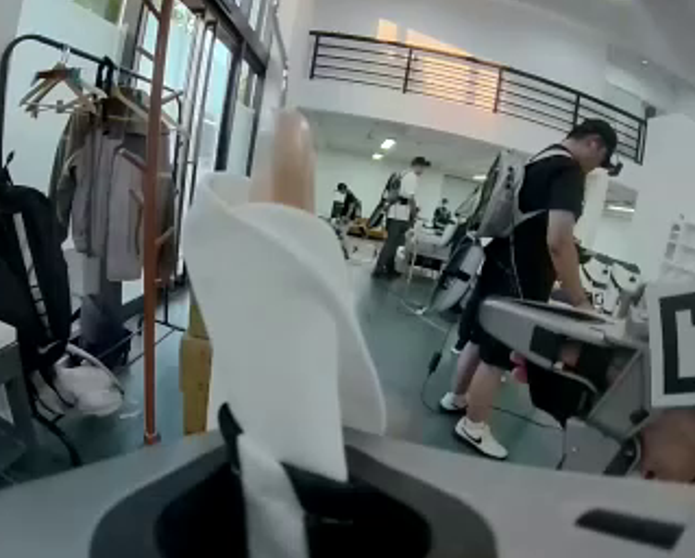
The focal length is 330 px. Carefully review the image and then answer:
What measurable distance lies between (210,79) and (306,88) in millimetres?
3102

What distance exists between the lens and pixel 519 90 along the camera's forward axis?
4.825 meters

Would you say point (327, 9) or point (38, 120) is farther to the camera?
point (327, 9)

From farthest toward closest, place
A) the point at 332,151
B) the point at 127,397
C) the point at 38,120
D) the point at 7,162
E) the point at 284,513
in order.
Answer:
the point at 332,151
the point at 127,397
the point at 38,120
the point at 7,162
the point at 284,513

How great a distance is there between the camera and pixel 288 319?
8.5cm

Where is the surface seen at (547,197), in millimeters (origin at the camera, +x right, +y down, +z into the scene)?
(840, -326, 1288)

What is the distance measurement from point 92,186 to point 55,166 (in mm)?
185

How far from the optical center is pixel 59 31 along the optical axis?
2.907 ft

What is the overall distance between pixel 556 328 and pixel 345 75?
5.913 m

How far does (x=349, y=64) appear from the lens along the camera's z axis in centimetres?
495.6

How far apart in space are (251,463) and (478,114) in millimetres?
6097

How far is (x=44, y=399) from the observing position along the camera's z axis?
0.856 metres

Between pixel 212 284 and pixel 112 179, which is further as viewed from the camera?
pixel 112 179

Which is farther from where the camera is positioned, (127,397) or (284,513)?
(127,397)

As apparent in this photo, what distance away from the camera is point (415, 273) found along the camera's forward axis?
16.130 feet

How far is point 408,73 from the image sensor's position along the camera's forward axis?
4899 millimetres

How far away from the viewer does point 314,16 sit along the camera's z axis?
4728 mm

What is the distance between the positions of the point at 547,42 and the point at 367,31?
308.3 centimetres

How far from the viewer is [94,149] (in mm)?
1047

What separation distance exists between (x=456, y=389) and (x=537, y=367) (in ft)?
6.488

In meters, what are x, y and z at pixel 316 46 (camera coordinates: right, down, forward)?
(-0.383, -3.964, 4.888)

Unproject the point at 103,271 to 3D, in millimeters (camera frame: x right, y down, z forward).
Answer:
(-1257, -30, 1413)

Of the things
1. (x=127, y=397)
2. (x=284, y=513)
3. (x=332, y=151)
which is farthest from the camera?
(x=332, y=151)
